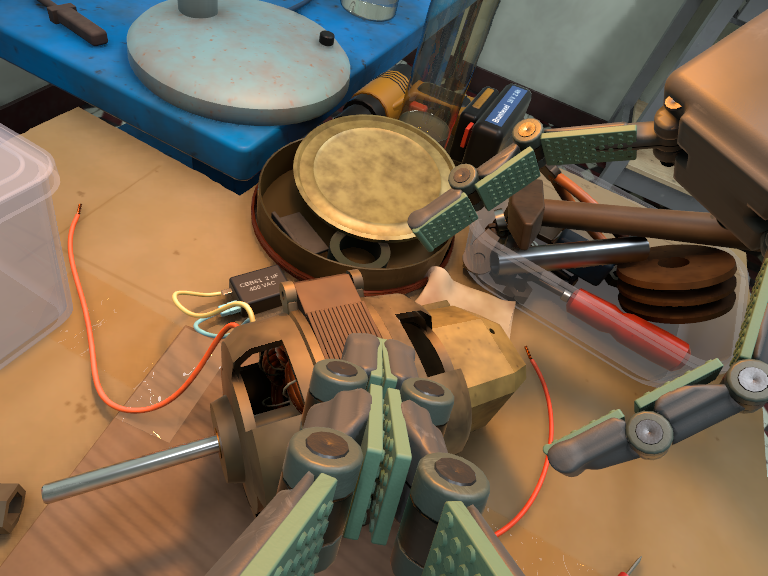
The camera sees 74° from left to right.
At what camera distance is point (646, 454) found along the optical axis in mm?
189

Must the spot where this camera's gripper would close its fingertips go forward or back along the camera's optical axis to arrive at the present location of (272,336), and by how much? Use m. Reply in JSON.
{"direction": "forward", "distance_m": 0.049}

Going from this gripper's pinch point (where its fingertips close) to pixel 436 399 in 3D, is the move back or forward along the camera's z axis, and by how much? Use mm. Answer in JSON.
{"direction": "back", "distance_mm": 27}

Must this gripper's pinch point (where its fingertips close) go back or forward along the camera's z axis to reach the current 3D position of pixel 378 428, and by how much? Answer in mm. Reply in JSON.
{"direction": "back", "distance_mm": 48}

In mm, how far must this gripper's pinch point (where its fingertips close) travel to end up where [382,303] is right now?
81

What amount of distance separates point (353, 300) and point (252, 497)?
9.5cm

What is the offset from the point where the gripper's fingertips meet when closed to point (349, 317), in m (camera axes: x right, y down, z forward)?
(-0.012, -0.020, 0.058)

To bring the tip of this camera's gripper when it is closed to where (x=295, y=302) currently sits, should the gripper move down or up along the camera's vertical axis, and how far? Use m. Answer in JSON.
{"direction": "up", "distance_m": 0.027}

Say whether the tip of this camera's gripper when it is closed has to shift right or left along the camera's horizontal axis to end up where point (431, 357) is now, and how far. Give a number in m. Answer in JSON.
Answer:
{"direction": "right", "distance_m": 0.027}

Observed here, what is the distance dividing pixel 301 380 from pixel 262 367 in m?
0.08

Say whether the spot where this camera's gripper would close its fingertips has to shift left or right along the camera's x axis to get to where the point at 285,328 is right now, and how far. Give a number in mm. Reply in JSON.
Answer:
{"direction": "left", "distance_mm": 40}

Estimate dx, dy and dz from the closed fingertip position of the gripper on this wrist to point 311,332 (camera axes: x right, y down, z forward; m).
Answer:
(-0.028, -0.015, 0.050)

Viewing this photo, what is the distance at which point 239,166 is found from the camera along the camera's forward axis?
40.3 centimetres

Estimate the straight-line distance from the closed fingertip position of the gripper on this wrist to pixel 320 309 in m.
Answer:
0.07

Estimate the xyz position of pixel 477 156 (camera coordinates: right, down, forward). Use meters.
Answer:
(0.087, -0.122, 0.470)

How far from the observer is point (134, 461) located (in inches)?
8.31

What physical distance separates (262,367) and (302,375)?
79 millimetres

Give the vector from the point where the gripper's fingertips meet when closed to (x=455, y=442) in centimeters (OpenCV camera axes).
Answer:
(3.5, 3.5, 5.8)

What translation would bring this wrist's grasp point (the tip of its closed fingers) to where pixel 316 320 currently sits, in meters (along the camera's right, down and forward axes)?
(-0.026, -0.019, 0.053)

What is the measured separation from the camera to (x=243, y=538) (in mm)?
86
